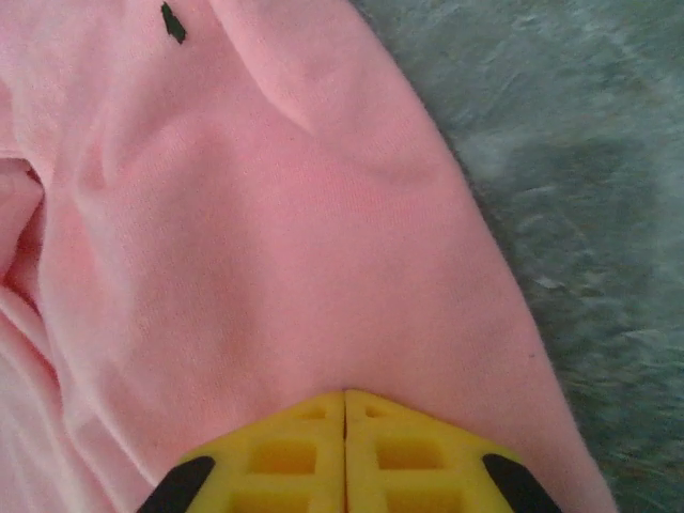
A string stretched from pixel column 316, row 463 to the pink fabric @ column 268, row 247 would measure 50mm.
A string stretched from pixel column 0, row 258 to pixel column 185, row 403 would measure 83mm.
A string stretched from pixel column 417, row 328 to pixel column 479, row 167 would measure 33mm.
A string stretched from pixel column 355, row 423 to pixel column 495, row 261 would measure 39mm.
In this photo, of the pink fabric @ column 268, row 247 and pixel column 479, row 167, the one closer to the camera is pixel column 479, row 167.
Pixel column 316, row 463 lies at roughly 63mm from the camera.
